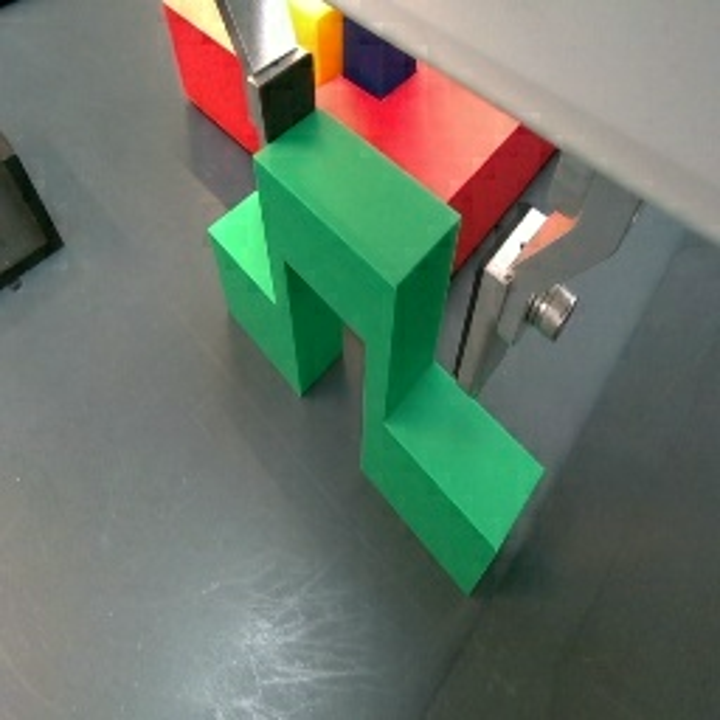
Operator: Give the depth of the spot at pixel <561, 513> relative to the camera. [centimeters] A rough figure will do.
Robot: 17 cm
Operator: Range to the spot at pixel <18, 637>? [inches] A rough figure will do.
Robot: 7 in
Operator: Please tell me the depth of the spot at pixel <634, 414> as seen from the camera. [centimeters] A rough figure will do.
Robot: 19 cm
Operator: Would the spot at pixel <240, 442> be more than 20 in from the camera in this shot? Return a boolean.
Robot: false
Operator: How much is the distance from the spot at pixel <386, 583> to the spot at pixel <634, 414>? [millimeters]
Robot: 118 mm
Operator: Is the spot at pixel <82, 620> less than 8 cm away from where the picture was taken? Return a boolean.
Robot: false
